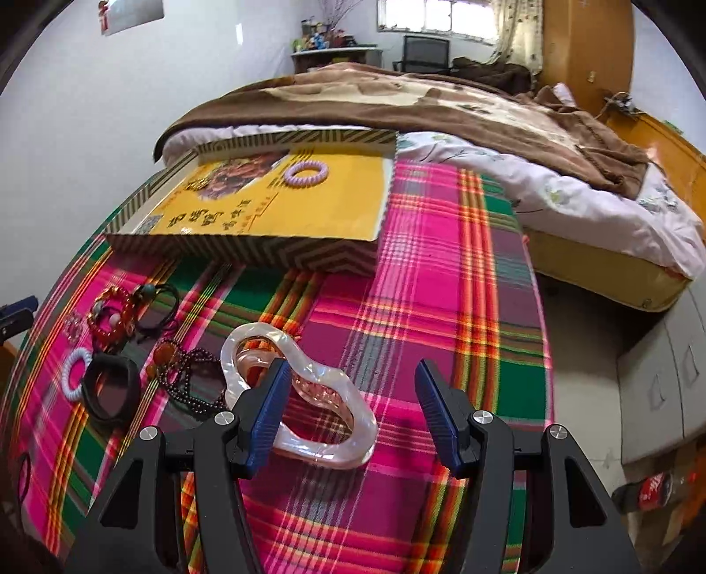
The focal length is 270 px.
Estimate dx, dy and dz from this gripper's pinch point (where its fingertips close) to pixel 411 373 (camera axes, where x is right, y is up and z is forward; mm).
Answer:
(34, -8, 21)

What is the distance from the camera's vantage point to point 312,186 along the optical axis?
0.898 feet

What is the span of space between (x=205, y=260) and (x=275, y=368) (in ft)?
0.531

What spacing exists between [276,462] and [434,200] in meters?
0.262

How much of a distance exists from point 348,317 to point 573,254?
61.4cm

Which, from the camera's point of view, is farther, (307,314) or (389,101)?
(389,101)

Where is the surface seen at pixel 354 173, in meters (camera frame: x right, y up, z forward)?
(0.003, 0.140, 0.289)

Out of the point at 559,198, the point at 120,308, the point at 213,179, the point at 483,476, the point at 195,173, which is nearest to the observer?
the point at 483,476

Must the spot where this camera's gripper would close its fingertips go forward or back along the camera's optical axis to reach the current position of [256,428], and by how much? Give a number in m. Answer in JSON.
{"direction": "back", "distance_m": 0.057}

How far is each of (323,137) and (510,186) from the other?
373mm

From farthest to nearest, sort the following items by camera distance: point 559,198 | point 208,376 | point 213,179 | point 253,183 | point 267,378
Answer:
point 559,198 → point 213,179 → point 253,183 → point 208,376 → point 267,378

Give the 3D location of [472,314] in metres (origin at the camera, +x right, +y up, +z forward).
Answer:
(0.083, -0.012, 0.173)

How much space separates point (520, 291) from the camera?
0.182 meters

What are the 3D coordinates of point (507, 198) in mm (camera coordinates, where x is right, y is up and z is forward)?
(182, 114, 265)

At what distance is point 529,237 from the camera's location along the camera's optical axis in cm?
50.0

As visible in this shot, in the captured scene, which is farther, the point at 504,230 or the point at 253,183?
the point at 253,183

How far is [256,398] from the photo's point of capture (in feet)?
0.285

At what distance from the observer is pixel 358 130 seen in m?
0.309

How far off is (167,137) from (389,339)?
97.8 cm

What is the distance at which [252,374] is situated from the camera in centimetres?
14.0

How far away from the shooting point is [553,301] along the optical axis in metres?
0.793

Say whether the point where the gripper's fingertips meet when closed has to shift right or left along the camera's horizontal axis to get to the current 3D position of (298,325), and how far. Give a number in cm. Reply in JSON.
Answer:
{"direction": "left", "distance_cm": 3.5}

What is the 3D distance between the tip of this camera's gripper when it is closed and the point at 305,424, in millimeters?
42

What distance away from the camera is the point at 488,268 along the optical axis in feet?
0.649

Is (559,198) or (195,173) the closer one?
(195,173)

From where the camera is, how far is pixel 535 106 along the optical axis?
1.023m

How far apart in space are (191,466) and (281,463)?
0.069m
